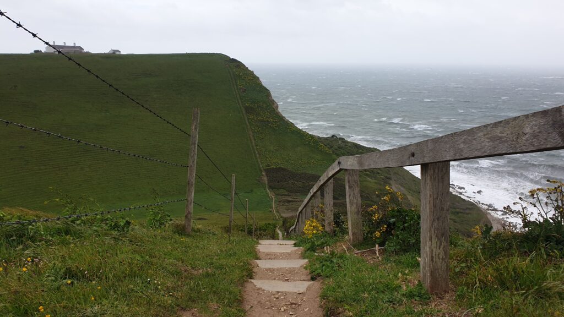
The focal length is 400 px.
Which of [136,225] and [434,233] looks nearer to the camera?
[434,233]

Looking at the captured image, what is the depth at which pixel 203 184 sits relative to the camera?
4091 centimetres

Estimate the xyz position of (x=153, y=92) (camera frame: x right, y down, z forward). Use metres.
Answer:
(-19.45, -10.08, 60.81)

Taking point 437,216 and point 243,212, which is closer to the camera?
point 437,216

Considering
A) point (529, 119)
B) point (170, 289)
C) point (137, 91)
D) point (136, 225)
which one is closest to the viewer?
point (529, 119)

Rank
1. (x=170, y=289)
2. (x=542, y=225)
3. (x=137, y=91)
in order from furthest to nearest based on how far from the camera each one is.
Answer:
(x=137, y=91)
(x=170, y=289)
(x=542, y=225)

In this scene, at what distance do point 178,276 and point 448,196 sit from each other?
3.01 m

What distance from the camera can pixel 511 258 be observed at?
122 inches

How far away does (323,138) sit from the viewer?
58531 millimetres

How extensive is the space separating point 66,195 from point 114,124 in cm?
4578

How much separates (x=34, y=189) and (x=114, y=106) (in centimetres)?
2143

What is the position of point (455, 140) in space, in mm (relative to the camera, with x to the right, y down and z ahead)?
(1250, -129, 2889)

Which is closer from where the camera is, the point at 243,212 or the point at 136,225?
the point at 136,225

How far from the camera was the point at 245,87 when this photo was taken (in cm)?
6756

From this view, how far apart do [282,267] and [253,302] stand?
1673mm

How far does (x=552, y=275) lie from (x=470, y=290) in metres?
0.56

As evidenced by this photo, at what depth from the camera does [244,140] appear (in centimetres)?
5188

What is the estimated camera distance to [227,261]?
5.83m

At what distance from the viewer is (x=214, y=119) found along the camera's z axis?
183 feet

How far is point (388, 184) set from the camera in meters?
42.2

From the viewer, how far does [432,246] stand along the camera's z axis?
332 cm

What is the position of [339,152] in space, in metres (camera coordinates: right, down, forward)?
(7.73, -0.78, 53.75)

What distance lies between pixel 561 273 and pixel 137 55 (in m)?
84.5
